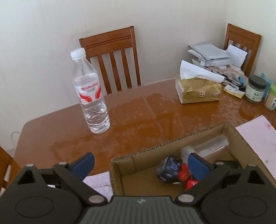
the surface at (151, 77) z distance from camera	1.266 metres
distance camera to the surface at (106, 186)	0.273 metres
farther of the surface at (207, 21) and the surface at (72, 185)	The surface at (207, 21)
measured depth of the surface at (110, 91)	1.142 metres
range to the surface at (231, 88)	0.466 metres
